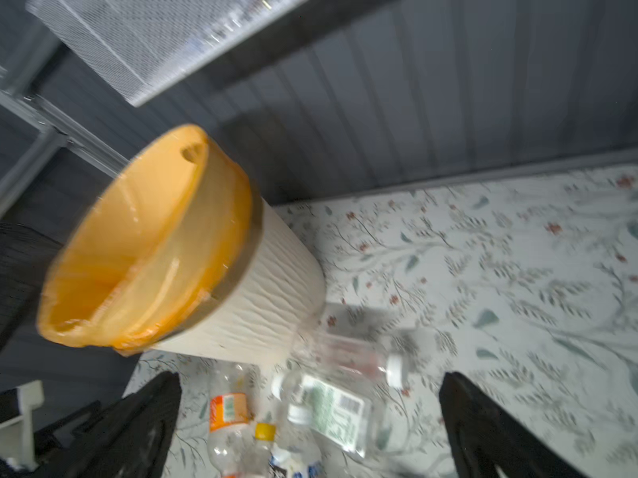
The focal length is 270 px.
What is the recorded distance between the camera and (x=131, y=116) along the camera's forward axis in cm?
52.5

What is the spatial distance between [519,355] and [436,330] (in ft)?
0.293

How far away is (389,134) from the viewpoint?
433 millimetres

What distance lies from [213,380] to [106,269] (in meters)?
0.273

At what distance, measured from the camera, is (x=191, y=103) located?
46.9 centimetres

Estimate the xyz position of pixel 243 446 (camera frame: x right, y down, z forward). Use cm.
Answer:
(-12.0, 30.6, 42.6)

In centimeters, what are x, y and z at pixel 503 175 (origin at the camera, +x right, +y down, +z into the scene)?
(28.4, -9.2, 41.8)

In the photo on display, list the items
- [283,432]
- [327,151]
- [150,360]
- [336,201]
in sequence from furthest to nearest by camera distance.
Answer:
[150,360]
[336,201]
[327,151]
[283,432]

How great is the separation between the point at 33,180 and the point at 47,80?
19.4cm

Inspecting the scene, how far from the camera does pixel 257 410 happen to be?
17.33 inches

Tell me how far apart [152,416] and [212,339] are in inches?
10.07

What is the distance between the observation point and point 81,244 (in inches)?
13.97

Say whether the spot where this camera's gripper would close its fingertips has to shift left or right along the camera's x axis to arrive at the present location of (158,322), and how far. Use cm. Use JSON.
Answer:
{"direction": "left", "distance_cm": 15.0}

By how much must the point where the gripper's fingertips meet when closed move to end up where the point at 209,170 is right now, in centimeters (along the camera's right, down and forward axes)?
(-10.7, -11.3, 16.7)

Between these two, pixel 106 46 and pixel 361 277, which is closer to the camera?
pixel 106 46

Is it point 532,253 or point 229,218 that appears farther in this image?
point 532,253

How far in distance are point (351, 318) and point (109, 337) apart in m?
0.311

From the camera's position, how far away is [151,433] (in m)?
0.075

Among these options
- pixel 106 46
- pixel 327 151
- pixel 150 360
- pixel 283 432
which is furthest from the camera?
pixel 150 360

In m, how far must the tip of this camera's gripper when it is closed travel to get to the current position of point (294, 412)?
0.287

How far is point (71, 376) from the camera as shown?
1.931 ft

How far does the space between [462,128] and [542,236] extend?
0.570ft

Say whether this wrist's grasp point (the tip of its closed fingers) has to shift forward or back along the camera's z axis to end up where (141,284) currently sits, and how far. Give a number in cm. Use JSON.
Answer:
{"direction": "forward", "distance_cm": 13.0}

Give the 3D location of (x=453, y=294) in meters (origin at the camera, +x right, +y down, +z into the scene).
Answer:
(0.186, 0.072, 0.376)

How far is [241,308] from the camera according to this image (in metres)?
0.311

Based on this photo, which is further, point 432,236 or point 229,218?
point 432,236

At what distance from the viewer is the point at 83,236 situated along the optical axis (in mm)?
359
